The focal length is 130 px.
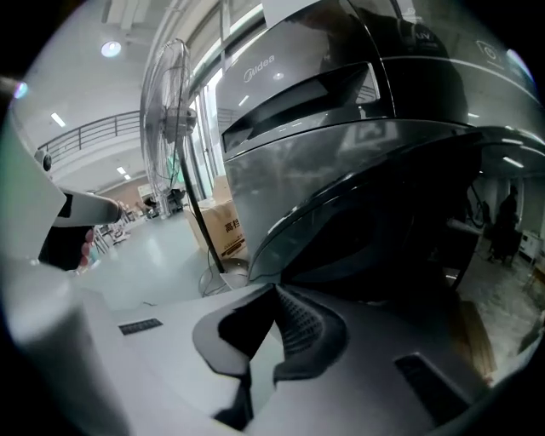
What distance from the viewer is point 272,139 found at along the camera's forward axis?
11.4cm

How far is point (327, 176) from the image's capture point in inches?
3.79

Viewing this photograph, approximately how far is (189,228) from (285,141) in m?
2.417

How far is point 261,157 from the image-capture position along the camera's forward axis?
134 mm

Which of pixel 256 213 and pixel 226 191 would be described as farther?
pixel 226 191

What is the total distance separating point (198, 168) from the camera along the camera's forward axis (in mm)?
2495

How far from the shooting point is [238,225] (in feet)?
3.964

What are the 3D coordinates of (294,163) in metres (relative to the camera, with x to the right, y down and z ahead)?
(0.017, -0.050, 0.111)

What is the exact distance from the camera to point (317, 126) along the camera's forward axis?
0.084 m

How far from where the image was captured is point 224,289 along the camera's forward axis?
77.6cm

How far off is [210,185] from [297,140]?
9.309 ft

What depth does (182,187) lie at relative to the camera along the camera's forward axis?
9.866ft

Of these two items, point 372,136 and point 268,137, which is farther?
point 268,137

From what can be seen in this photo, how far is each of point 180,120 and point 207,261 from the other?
3.790ft

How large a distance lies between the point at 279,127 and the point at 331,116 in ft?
0.159

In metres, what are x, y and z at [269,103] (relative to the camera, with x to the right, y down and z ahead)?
(-0.006, -0.110, 0.099)

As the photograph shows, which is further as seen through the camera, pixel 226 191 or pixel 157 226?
pixel 157 226
